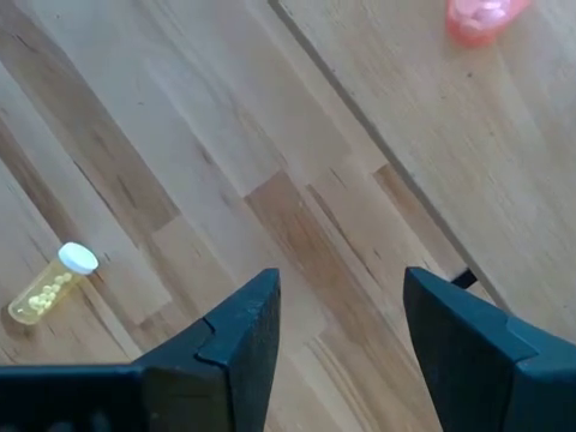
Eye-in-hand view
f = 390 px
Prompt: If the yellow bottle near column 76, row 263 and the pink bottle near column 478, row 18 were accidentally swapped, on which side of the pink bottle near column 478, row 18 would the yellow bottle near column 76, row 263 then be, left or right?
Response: right

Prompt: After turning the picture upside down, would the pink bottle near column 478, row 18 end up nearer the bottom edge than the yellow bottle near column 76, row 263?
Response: yes

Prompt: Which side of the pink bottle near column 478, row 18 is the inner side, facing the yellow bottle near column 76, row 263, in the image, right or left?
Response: left

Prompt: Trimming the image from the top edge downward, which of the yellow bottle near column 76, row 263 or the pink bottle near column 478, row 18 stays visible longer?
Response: the yellow bottle

